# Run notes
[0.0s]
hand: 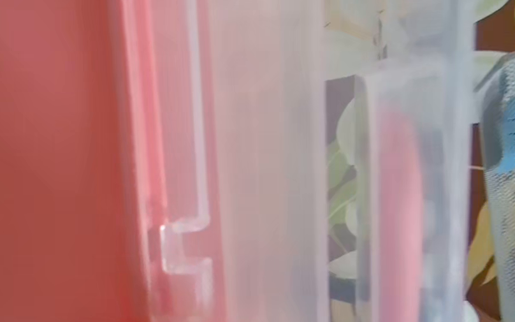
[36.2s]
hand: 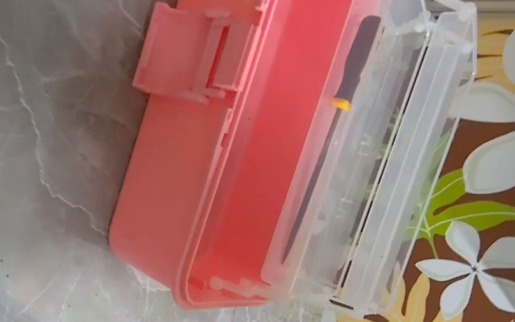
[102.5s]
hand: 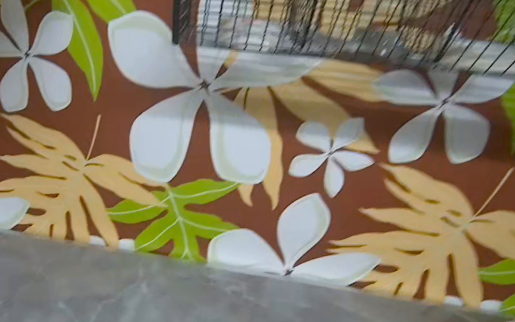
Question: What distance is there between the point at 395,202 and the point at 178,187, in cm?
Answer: 27.9 cm

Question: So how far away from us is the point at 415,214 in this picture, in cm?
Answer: 63.2 cm

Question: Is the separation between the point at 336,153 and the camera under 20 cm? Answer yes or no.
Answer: No

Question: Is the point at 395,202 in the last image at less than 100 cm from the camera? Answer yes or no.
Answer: Yes

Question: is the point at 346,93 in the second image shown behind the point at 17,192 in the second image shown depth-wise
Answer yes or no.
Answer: Yes

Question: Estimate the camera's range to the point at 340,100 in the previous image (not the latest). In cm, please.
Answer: 34.6 cm

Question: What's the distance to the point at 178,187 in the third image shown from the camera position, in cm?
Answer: 59.1 cm

